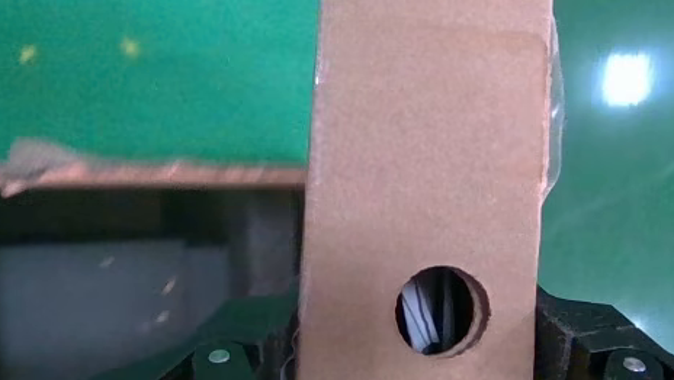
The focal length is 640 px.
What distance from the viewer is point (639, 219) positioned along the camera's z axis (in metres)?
0.708

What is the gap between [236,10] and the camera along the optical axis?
579 millimetres

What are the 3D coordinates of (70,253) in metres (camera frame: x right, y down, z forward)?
(-0.237, 0.057, 0.574)

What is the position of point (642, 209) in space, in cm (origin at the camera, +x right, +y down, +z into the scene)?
(35.1, 2.2, 70.8)

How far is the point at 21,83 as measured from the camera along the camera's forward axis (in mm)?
533

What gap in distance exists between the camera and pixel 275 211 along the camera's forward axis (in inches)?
21.39

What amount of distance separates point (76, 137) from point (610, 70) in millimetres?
540

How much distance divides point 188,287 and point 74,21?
0.245m

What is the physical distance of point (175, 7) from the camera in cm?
56.6

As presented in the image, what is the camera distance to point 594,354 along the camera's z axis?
0.371 ft

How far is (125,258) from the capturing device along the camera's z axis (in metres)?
0.590

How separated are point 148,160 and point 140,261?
99 millimetres

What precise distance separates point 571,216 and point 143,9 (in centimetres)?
47.4

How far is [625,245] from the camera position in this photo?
2.314 feet

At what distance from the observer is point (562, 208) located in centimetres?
68.3

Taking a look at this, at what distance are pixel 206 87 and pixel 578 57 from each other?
38.8 cm

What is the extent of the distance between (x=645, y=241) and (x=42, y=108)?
0.633 m

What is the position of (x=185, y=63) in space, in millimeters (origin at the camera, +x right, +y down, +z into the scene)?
(-130, -108, 569)
